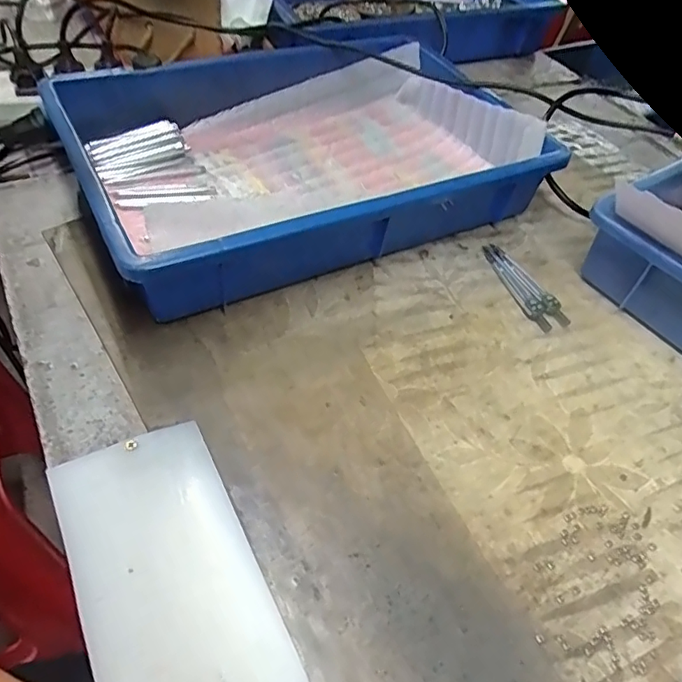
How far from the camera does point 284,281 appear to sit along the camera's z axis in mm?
452

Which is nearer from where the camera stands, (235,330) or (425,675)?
(425,675)

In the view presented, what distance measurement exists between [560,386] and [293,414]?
0.214 meters

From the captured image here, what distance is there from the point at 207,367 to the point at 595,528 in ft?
0.952

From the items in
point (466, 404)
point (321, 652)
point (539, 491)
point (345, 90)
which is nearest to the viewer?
point (321, 652)

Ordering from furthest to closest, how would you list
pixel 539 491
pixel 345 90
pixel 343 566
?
pixel 345 90, pixel 539 491, pixel 343 566

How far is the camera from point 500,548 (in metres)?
0.345

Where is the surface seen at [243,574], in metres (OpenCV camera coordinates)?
(-0.055, 0.133, 0.309)

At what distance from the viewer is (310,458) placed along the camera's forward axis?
36.9 centimetres

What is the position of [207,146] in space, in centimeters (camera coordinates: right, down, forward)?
(-13.5, -19.6, 54.8)

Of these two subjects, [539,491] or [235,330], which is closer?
[539,491]

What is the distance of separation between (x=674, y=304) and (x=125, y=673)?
46.2 cm

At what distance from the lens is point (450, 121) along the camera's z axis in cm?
60.6

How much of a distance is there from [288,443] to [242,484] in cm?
4.2

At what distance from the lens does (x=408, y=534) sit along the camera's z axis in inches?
13.56

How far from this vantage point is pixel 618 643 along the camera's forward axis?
0.315 metres

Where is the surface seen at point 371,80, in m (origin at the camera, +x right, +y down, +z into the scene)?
(0.034, -0.295, 0.616)

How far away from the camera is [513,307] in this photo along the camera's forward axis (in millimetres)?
482

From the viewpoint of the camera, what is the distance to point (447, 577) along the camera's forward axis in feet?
1.080

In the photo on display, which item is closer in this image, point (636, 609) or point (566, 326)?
point (636, 609)

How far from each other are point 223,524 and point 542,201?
1.507 feet

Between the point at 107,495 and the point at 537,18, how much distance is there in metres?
0.784

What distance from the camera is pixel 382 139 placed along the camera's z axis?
60.3 cm
